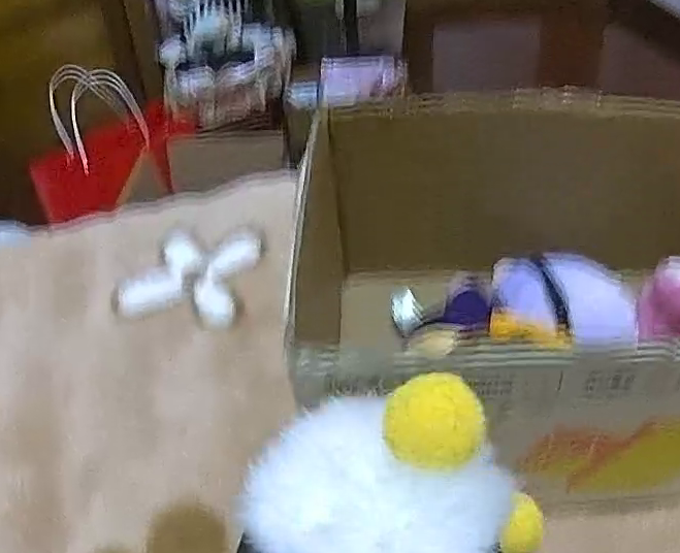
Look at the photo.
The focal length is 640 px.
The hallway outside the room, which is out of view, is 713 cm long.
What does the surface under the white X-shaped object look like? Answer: It is a flat, light tan or beige surface.
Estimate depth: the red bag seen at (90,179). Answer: ~79.5 cm
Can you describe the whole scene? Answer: A blurry view shows an open cardboard box with purple, pink and orange items inside, standing on a tan surface. A white X-shaped object lies to the left of the box, and a fluffy white thing with yellow balls is in the foreground. A red bag and other clutter are visible in the background.
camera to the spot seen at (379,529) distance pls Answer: ~8.5 cm
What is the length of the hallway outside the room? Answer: 713 cm
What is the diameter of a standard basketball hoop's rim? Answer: About 46 cm (18 inches)
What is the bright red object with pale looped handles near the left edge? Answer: It looks like a red gift or shopping bag.
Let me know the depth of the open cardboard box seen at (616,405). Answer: ~18.8 cm
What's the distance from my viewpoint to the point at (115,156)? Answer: ~81.6 cm
